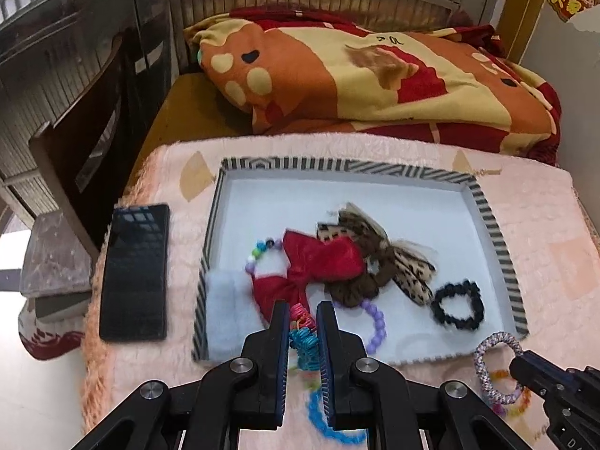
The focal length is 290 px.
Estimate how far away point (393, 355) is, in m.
0.252
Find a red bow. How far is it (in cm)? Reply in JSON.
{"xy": [337, 259], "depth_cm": 26.3}
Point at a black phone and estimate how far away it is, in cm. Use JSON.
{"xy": [132, 298], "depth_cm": 25.5}
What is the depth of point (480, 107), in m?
0.344
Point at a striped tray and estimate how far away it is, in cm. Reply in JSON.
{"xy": [439, 210], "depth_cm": 34.7}
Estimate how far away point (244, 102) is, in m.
0.338
